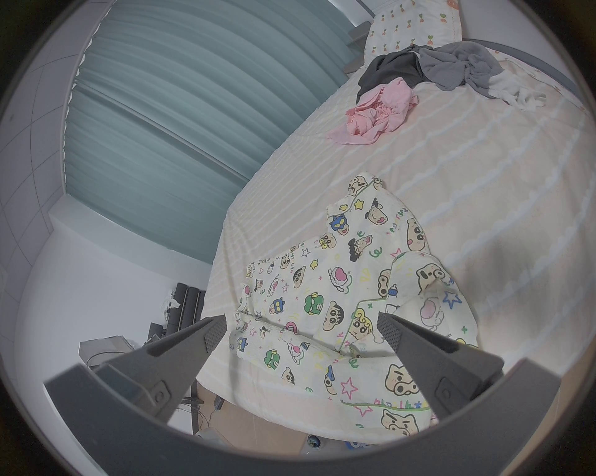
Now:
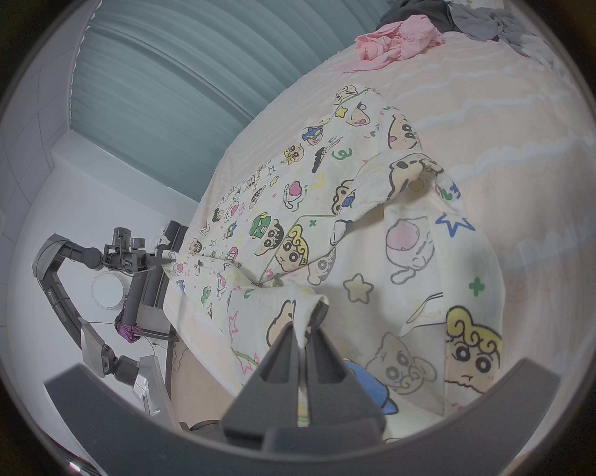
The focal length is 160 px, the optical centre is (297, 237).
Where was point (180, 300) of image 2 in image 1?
[229, 371]
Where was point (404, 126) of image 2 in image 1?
[415, 229]
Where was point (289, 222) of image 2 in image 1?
[346, 304]
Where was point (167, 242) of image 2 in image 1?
[177, 305]
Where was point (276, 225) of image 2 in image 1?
[335, 306]
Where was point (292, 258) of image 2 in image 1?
[362, 331]
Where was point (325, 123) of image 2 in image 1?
[346, 211]
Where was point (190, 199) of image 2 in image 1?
[193, 259]
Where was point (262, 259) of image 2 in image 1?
[332, 333]
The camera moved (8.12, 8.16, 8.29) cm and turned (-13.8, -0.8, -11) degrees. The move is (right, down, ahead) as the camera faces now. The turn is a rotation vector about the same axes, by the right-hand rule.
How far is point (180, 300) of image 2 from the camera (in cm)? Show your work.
In image 1: (229, 371)
Lens distortion: too large to triangulate
Depth ≈ 44.0 cm
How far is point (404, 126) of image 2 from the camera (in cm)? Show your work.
In image 1: (415, 229)
Lens distortion: too large to triangulate
Depth ≈ 12.0 cm
